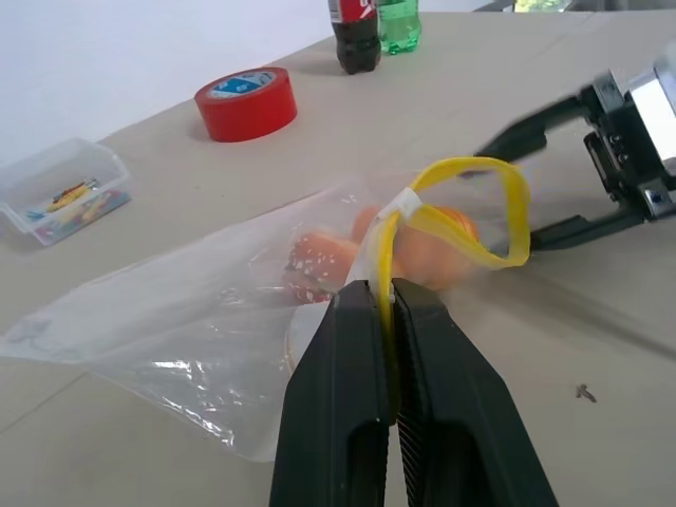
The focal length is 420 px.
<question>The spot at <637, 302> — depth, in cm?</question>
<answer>19.2cm</answer>
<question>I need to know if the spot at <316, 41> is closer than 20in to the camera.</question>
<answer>No</answer>
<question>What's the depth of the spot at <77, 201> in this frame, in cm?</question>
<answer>35.2cm</answer>
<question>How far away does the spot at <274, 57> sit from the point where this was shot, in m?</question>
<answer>0.660m</answer>
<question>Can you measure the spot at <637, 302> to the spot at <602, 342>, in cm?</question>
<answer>3.1cm</answer>
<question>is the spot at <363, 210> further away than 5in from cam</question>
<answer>Yes</answer>
